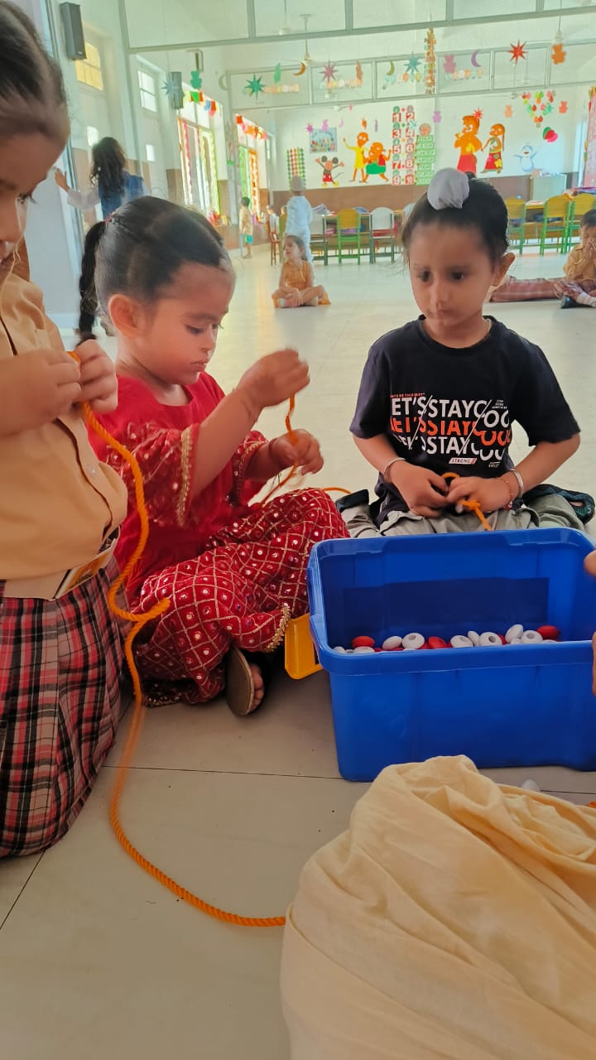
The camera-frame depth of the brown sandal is 4 ft.
